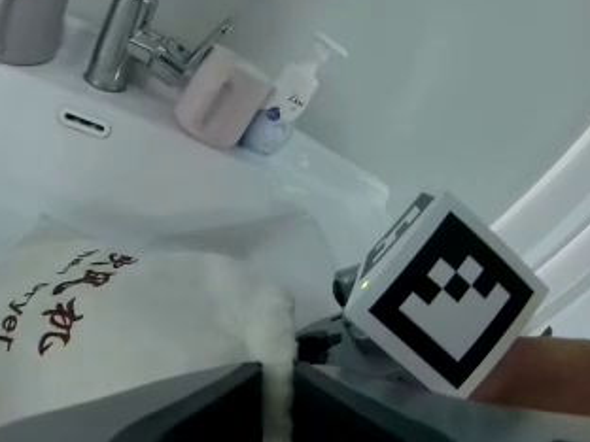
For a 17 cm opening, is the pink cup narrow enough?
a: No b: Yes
b
